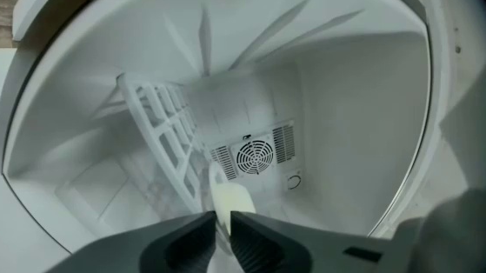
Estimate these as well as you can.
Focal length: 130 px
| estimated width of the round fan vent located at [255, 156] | 3.1 inches. |
